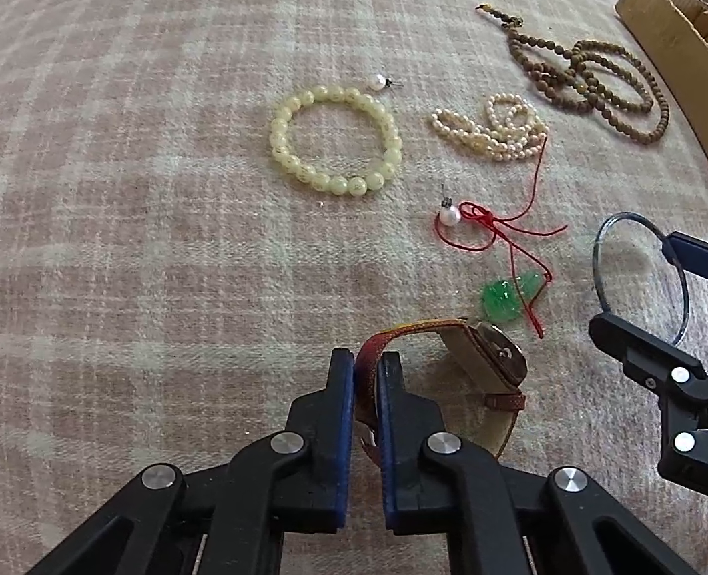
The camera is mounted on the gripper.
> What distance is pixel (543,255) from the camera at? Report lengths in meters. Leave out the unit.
0.169
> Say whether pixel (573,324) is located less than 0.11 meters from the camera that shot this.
no
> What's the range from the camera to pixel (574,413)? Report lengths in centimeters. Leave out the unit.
14.7
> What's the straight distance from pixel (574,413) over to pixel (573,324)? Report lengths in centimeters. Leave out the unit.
3.9
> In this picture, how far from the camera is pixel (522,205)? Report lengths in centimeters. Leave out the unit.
17.5
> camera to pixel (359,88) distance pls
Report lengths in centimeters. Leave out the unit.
18.5
